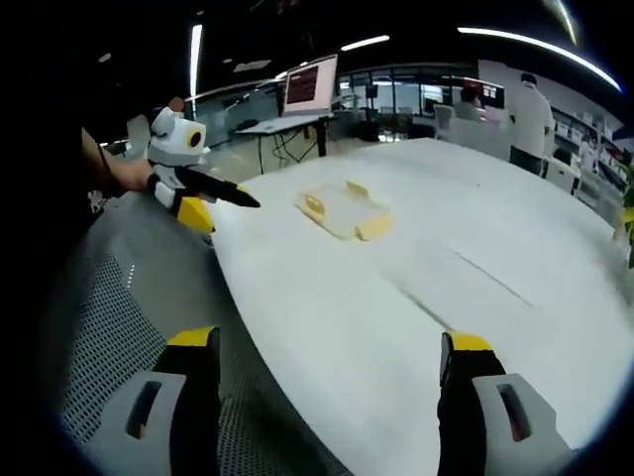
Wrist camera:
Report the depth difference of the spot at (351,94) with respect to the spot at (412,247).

~440.1 centimeters.

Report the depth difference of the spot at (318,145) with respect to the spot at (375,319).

~69.5 centimeters.

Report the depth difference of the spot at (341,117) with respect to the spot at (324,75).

~405.0 centimeters.

